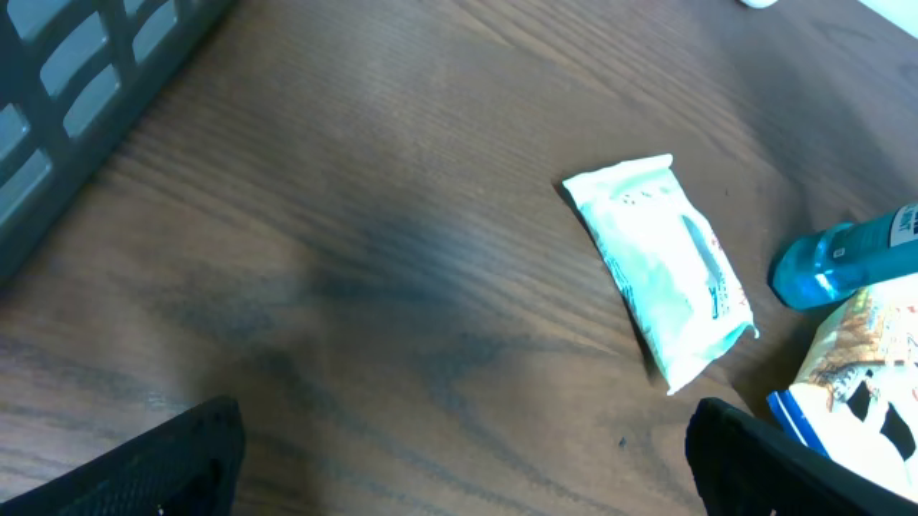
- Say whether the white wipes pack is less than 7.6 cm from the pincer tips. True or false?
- false
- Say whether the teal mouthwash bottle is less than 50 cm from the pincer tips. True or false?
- true
